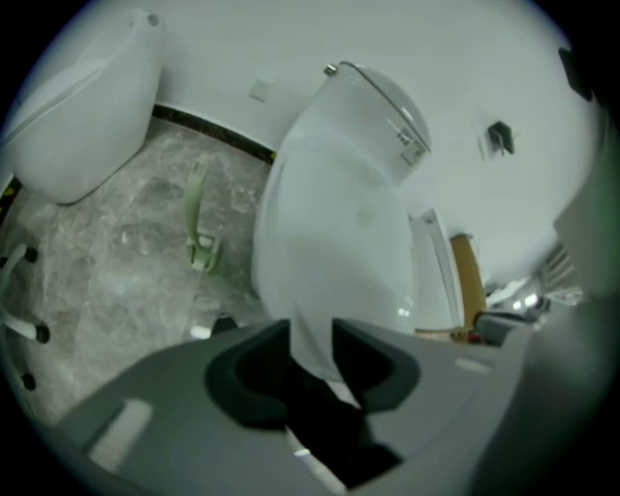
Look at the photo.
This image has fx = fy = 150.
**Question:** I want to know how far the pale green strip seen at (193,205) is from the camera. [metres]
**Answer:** 0.164

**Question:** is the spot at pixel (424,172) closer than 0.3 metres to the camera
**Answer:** no

